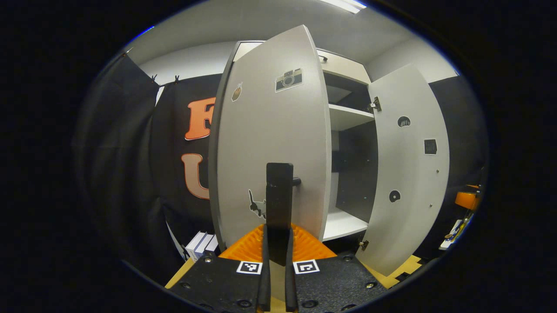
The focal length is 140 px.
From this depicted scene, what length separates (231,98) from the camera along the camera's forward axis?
274 millimetres

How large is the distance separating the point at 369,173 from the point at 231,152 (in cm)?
48.3

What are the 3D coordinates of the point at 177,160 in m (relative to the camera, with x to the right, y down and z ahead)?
(-0.631, 0.012, 0.722)

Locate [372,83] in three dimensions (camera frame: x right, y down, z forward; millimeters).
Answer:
(358, -321, 360)

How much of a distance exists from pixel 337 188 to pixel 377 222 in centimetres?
33.0

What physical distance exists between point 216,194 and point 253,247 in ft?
0.769

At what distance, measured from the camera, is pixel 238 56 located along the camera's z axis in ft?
1.027

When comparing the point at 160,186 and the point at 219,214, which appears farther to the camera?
the point at 160,186

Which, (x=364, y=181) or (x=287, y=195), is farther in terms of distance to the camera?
(x=364, y=181)

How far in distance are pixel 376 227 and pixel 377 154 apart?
0.303 m

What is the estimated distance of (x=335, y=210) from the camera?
0.607m

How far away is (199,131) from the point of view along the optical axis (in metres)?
0.748

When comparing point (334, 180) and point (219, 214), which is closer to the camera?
point (219, 214)

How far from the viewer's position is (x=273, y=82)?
18.6 cm

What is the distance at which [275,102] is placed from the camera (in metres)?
0.182

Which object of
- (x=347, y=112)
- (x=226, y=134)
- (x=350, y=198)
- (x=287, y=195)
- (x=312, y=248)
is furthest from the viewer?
(x=350, y=198)

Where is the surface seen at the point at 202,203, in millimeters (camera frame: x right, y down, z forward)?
(-480, 328, 756)

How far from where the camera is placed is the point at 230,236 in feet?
0.876

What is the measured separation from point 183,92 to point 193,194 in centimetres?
82.2

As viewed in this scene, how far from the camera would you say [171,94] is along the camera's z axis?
71.2 cm

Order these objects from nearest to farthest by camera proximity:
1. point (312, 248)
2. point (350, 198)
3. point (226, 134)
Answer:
1. point (312, 248)
2. point (226, 134)
3. point (350, 198)

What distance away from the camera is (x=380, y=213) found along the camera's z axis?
1.139 feet

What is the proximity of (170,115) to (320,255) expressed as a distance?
108.0 centimetres
